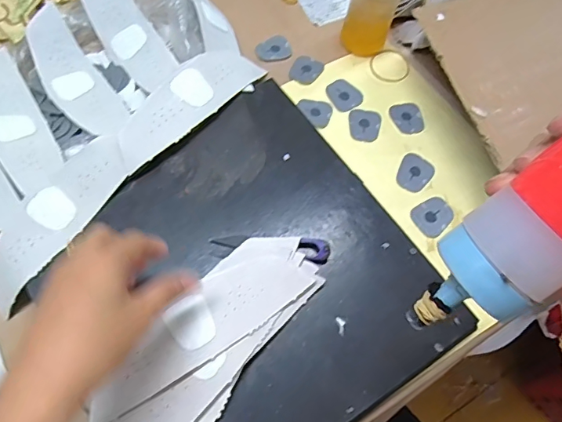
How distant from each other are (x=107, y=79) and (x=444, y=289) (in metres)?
0.404

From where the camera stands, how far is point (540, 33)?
1.526ft

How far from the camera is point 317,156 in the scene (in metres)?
0.446

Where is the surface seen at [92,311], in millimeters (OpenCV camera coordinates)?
(-103, 55, 247)

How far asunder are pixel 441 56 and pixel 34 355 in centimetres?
41.6

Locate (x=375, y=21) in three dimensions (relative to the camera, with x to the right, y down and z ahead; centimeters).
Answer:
(10.0, -20.2, 49.5)

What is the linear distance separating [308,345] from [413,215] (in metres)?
0.168

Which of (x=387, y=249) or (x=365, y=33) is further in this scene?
(x=365, y=33)

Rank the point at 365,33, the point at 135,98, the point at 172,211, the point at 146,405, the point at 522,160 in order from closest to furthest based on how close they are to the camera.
the point at 522,160 → the point at 146,405 → the point at 172,211 → the point at 135,98 → the point at 365,33

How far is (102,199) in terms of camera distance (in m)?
0.405

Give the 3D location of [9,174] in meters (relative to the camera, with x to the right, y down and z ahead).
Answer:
(-0.245, -0.033, 0.405)

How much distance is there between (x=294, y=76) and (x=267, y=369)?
1.030 feet

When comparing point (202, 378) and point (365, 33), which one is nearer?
point (202, 378)

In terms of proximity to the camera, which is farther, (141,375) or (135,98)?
(135,98)

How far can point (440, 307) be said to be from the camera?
0.720 ft

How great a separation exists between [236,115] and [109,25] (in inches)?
7.20

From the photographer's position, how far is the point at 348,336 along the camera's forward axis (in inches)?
14.80

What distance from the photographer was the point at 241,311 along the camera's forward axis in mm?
358

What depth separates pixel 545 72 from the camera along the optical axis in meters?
0.458

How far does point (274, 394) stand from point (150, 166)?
22.7cm

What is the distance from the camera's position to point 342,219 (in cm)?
41.8

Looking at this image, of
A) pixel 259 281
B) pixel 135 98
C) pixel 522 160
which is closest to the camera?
pixel 522 160

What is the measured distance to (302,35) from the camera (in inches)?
21.54
